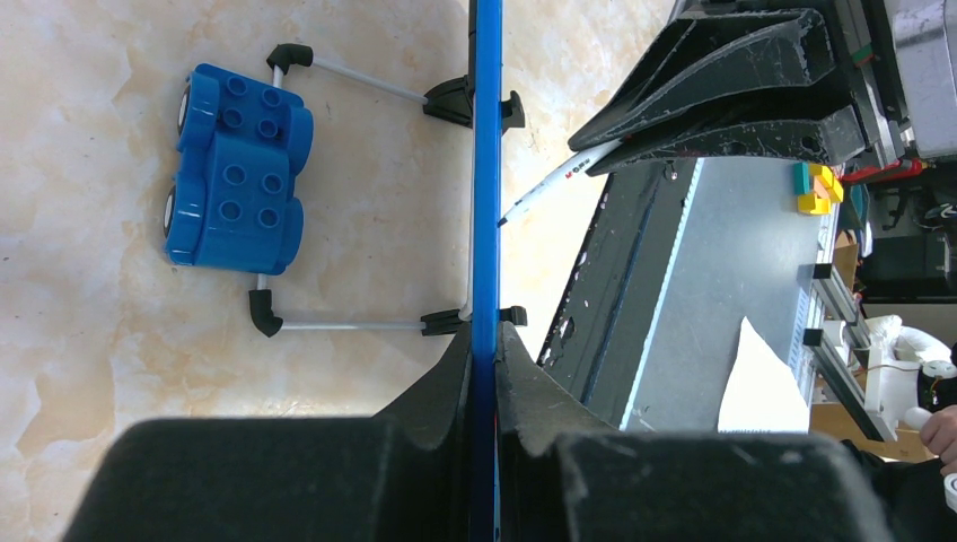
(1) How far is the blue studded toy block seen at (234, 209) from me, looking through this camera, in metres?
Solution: 0.213m
